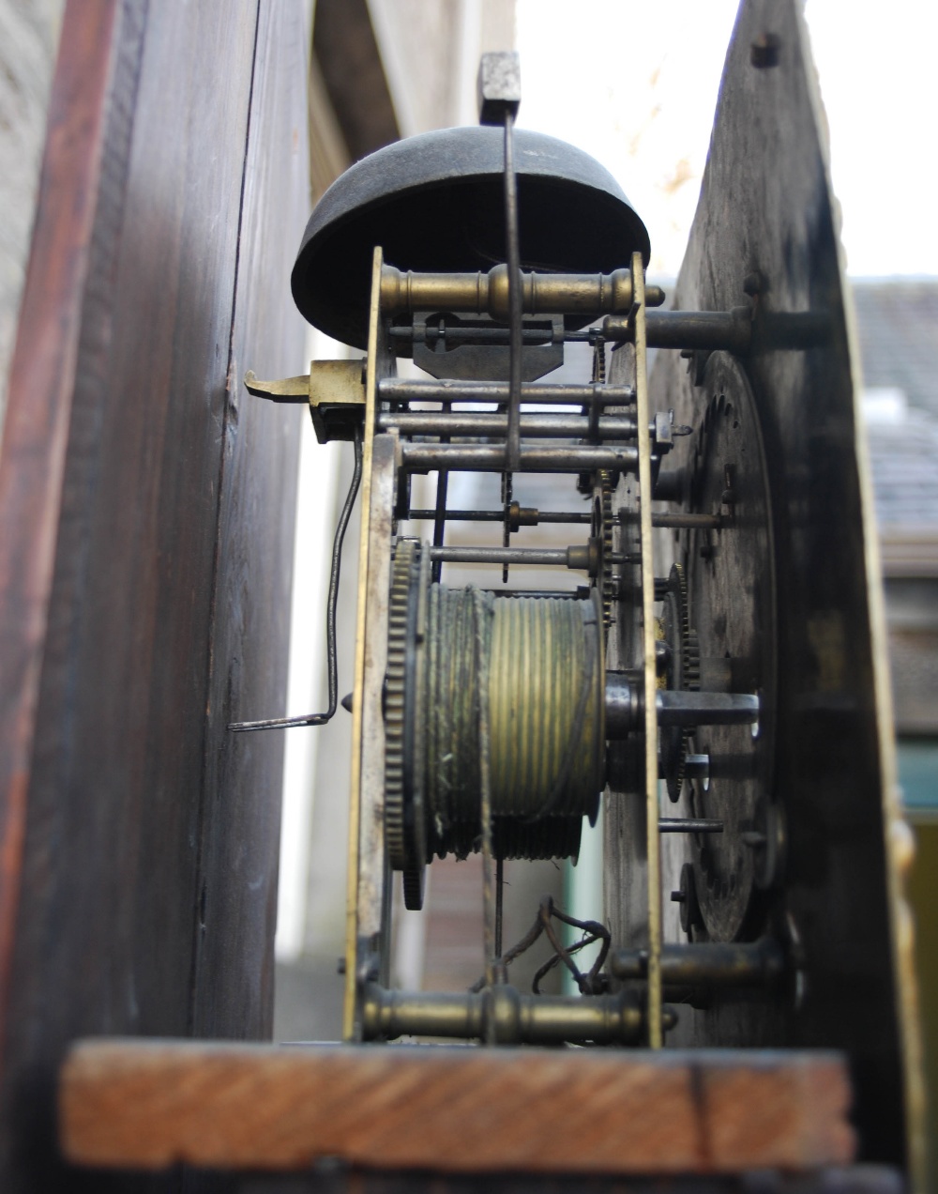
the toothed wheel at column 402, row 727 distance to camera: 355 millimetres
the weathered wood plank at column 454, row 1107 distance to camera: 287 millimetres
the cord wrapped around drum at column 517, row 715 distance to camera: 362 millimetres
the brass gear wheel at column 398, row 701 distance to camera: 354 millimetres
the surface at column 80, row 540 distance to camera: 314 millimetres
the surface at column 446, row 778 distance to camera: 362 millimetres
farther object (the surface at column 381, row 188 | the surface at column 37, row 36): the surface at column 381, row 188
